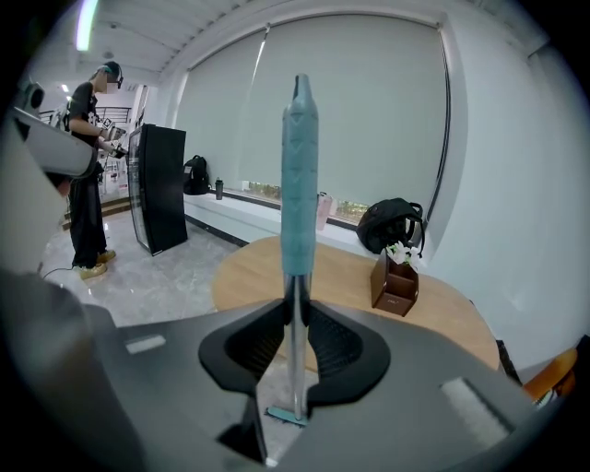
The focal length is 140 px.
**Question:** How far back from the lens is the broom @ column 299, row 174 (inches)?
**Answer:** About 3.1 inches from the camera.

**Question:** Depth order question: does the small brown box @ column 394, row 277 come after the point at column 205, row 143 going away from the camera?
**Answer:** No

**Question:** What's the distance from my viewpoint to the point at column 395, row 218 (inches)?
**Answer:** Maybe 26.0 inches.

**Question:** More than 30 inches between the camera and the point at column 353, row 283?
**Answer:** No

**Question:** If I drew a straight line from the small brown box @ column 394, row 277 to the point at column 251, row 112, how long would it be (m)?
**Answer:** My estimate is 1.627 metres.

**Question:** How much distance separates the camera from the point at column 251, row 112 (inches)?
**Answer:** About 40.9 inches from the camera.

